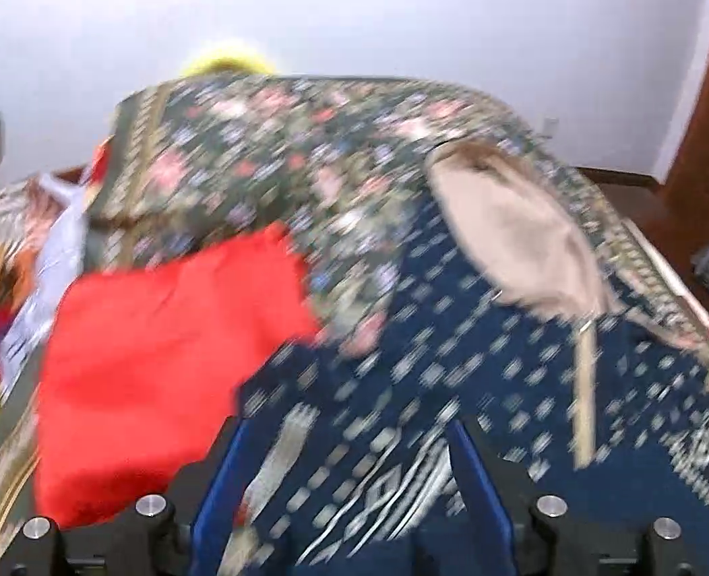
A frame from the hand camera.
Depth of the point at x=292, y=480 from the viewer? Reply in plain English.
By my estimate, the point at x=292, y=480 is 220 mm from the camera.
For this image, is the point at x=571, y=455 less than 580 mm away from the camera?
yep
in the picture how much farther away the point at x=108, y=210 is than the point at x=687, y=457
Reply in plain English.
Measured from the camera, the point at x=108, y=210 sits behind the point at x=687, y=457 by 155 mm.
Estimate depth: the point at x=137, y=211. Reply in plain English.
Measured from the camera, the point at x=137, y=211 is 396 mm away.
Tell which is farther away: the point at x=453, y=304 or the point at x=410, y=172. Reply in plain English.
Of the point at x=453, y=304 and the point at x=410, y=172, the camera is farther from the point at x=410, y=172.
